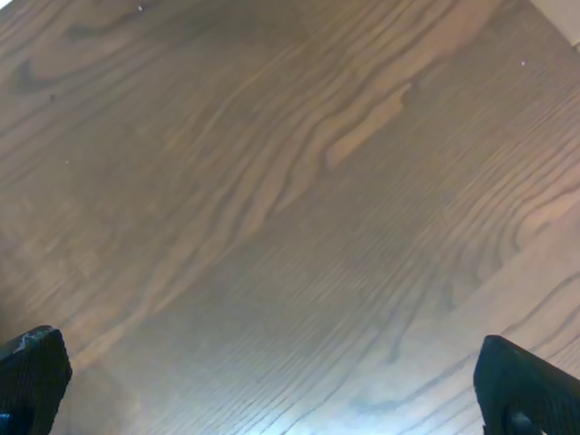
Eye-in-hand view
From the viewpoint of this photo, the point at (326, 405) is 0.404 meters away.
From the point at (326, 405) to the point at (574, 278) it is 0.266 meters.
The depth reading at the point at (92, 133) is 0.418 meters.
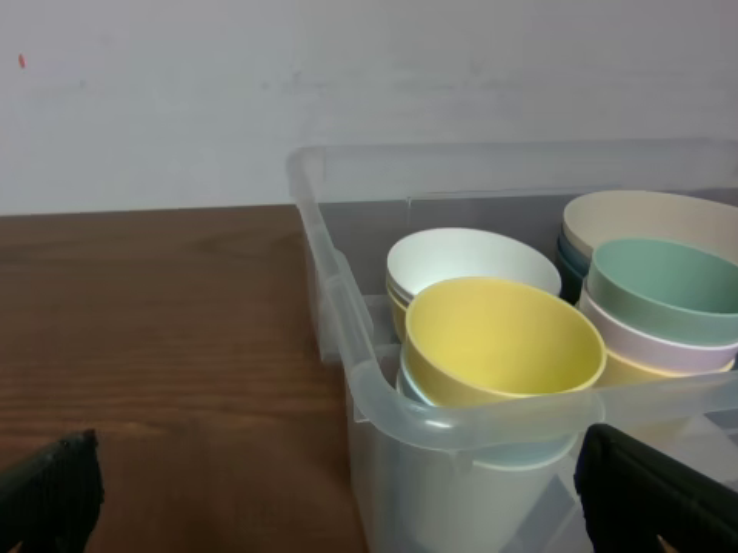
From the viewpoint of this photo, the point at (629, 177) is 0.440 meters away.
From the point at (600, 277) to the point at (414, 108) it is 0.386 meters.
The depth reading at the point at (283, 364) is 0.364 meters.
